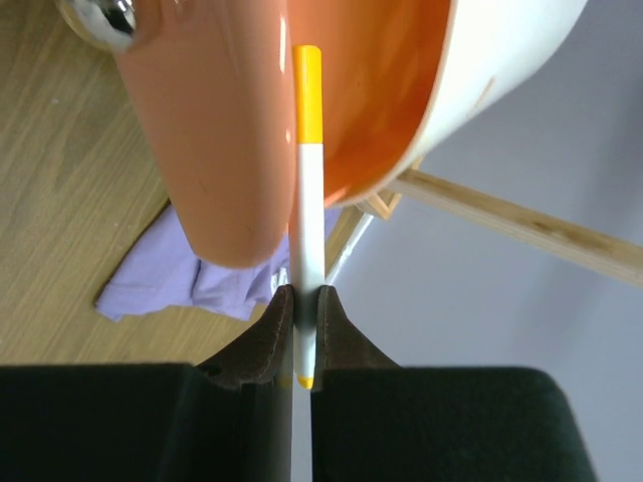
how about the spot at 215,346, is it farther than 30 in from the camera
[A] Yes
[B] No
[B] No
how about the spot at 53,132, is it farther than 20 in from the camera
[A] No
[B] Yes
[A] No
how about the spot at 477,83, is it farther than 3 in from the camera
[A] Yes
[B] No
[A] Yes
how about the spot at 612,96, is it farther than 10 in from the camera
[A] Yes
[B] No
[A] Yes
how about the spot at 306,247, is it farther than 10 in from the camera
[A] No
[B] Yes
[A] No
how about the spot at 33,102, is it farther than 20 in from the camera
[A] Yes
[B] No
[B] No
